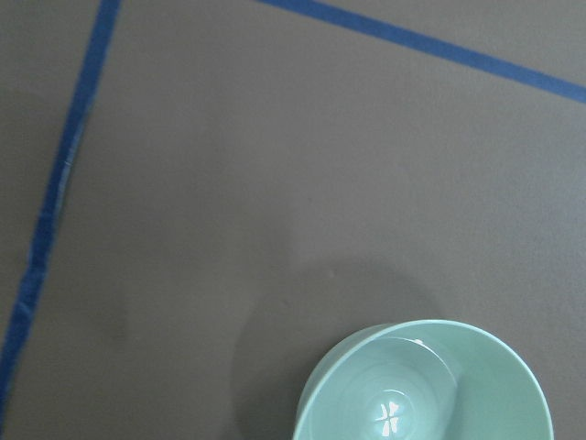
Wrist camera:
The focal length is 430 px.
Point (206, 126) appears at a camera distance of 212 millimeters.
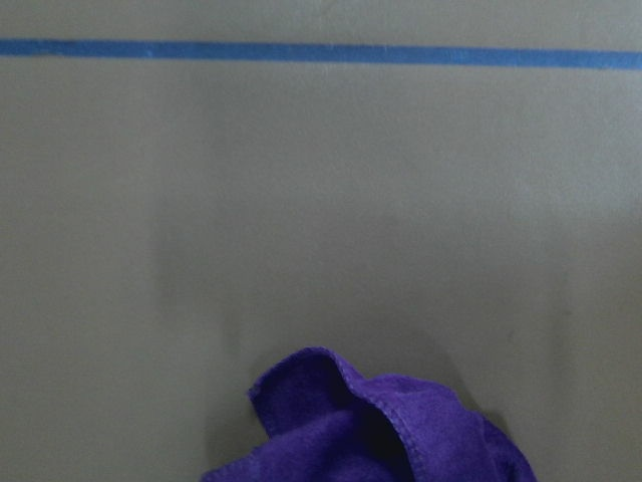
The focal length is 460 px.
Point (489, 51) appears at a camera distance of 255 millimeters.
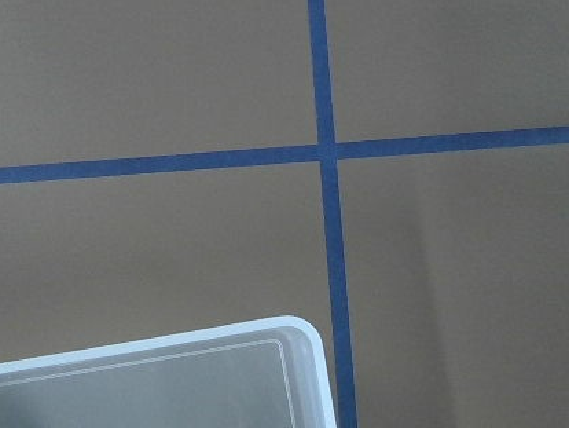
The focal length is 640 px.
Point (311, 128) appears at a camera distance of 374 millimeters.
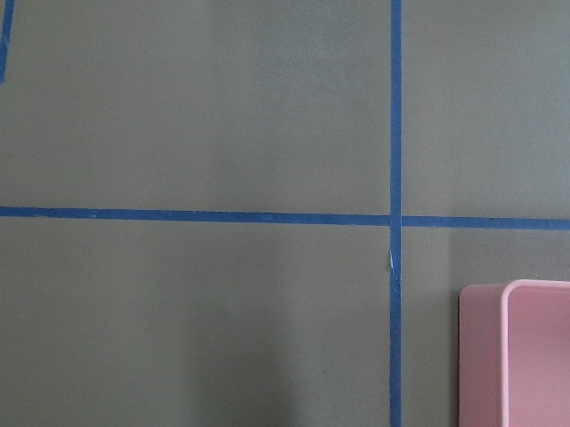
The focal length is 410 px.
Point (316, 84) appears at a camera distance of 409 millimeters.
